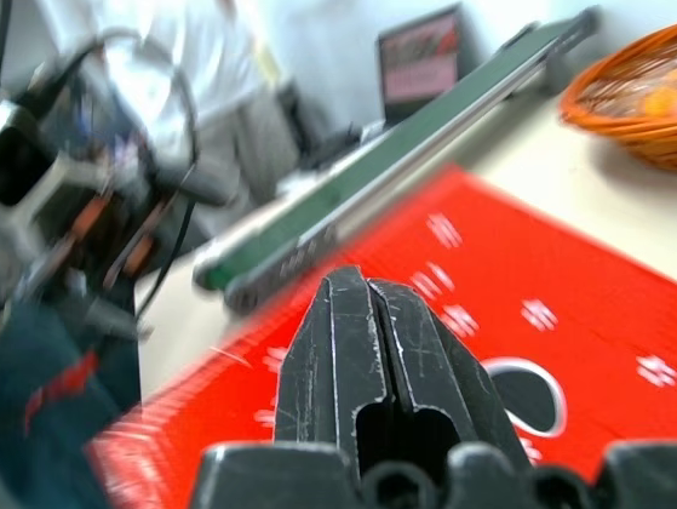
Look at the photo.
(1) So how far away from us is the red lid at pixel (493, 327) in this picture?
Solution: 17 cm
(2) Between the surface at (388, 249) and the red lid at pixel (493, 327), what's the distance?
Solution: 5 cm
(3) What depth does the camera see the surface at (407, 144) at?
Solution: 55 cm
